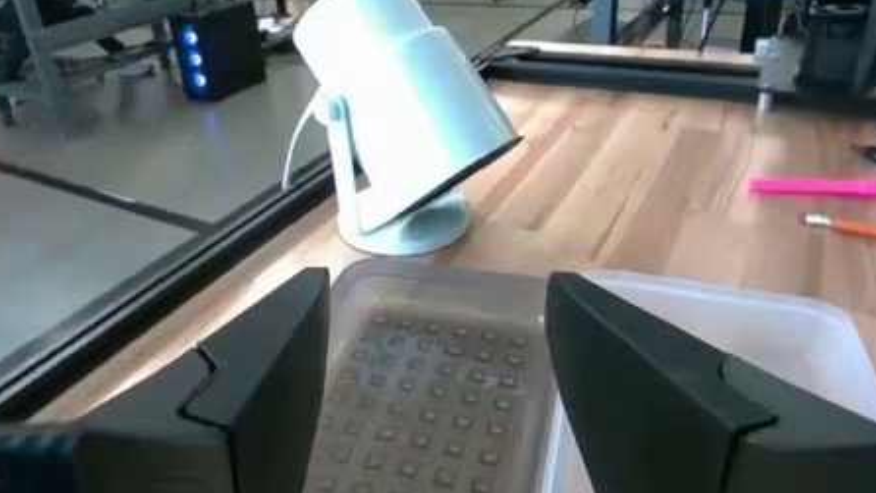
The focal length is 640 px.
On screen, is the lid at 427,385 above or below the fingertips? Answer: below
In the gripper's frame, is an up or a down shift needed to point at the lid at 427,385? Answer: down
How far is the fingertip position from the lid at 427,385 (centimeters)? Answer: approx. 24.4 cm
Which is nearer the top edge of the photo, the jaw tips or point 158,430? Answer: the jaw tips
